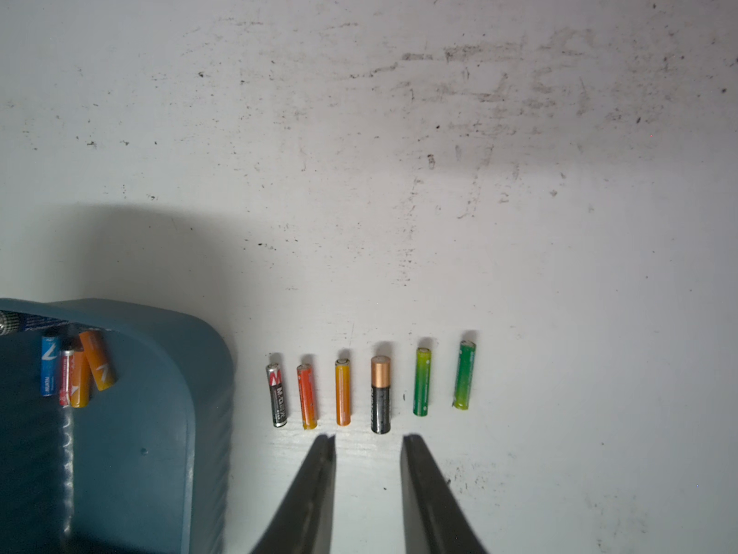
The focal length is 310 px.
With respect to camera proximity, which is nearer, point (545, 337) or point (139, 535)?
point (545, 337)

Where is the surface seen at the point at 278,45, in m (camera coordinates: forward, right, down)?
(0.205, -0.060, -0.144)

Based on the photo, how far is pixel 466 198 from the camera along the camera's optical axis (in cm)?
20.8

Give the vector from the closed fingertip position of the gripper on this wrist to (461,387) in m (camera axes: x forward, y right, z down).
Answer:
(0.118, 0.065, 0.019)

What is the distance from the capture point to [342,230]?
0.702ft

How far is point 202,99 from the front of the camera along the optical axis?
0.21 m

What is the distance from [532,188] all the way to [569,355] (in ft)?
0.35

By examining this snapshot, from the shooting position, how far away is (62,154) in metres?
0.22

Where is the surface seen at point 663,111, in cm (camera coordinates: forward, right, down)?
(19.7, 18.1, -9.5)

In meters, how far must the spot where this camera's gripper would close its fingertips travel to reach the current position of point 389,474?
0.16

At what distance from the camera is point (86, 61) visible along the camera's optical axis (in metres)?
0.21

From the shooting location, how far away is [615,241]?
0.676ft

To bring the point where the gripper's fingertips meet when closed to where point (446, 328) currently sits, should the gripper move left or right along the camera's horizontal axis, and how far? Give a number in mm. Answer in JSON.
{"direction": "right", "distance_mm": 56}

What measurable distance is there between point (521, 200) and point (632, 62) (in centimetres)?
9.9

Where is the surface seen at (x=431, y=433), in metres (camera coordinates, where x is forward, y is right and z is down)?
(0.226, 0.044, 0.105)

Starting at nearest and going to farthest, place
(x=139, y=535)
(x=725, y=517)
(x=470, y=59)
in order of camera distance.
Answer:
(x=470, y=59), (x=725, y=517), (x=139, y=535)

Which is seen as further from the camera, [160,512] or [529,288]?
[160,512]

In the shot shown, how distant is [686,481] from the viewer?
8.67 inches

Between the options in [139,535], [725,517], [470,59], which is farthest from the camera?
[139,535]

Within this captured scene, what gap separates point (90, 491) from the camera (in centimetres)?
24.7

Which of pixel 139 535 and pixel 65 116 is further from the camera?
pixel 139 535

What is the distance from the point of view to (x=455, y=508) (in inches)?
2.60

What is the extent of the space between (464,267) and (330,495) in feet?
0.52

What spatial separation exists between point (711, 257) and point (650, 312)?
47mm

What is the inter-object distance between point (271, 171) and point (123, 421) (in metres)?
0.22

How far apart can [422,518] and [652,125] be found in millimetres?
251

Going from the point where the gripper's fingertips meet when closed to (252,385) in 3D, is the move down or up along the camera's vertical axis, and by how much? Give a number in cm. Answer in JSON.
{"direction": "down", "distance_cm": 2.5}
